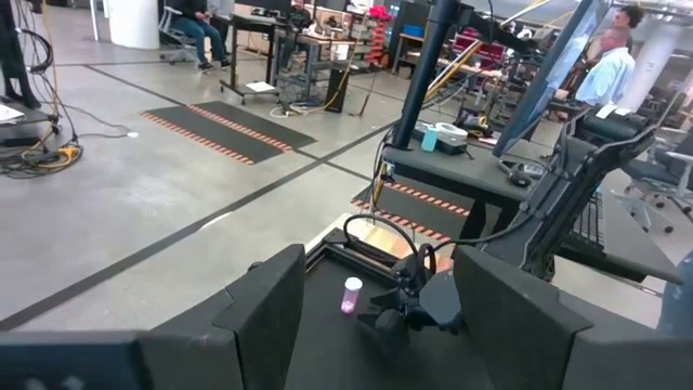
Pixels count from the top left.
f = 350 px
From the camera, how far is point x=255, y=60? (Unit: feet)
17.8 feet
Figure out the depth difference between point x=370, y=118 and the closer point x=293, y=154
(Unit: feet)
4.6 feet
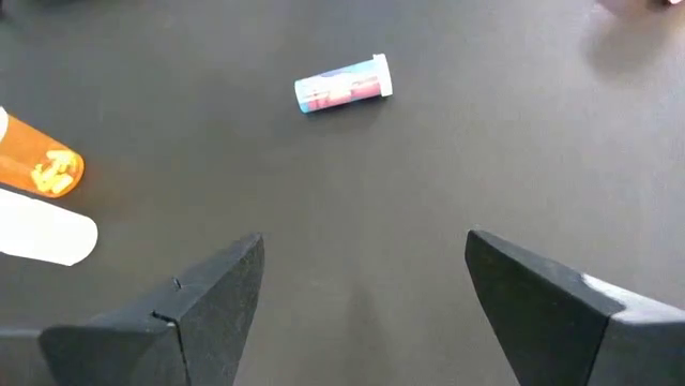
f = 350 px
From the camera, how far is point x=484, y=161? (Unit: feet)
0.7 feet
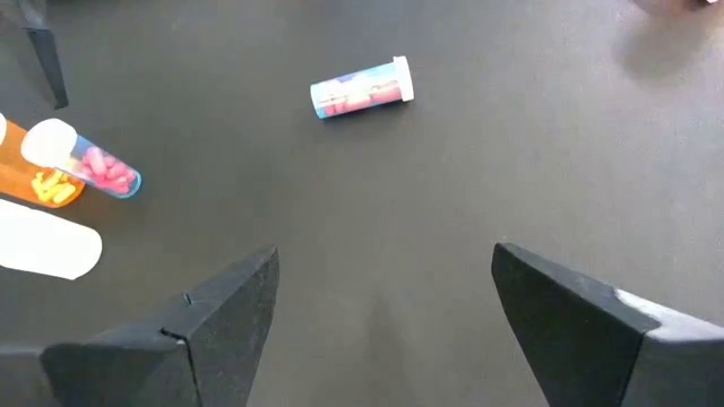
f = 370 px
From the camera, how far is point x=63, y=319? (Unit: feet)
0.7 feet
